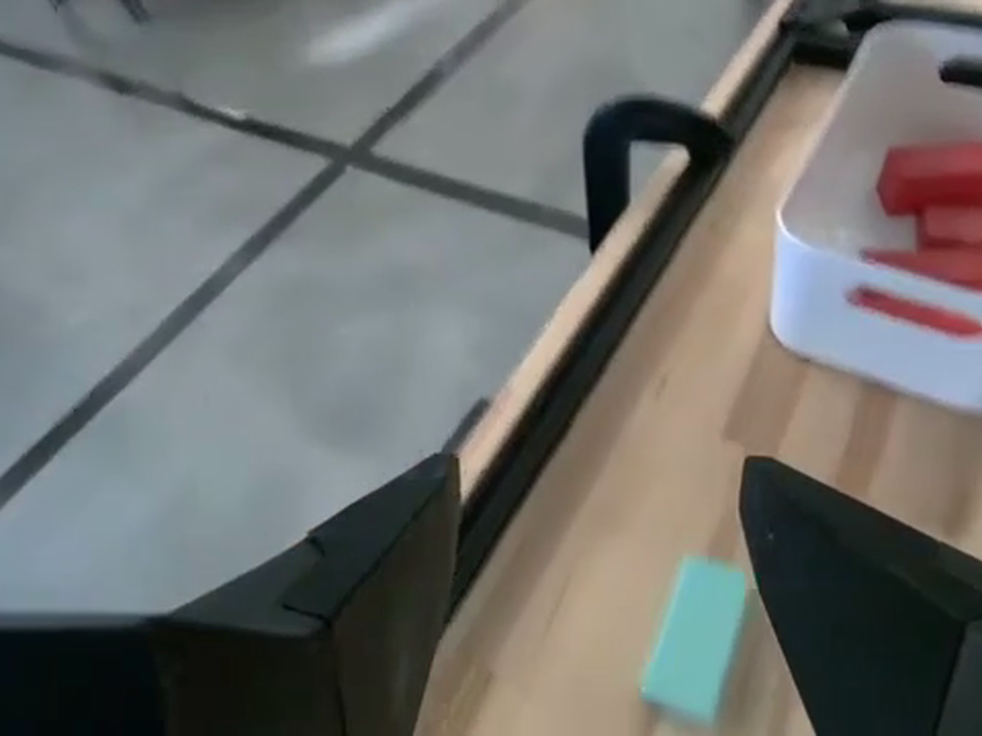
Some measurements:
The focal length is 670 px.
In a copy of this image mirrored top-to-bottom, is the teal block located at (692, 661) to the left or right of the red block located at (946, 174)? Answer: left
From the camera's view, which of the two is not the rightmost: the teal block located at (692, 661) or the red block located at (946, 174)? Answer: the teal block
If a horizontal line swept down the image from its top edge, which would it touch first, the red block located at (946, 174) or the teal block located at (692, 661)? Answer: the red block
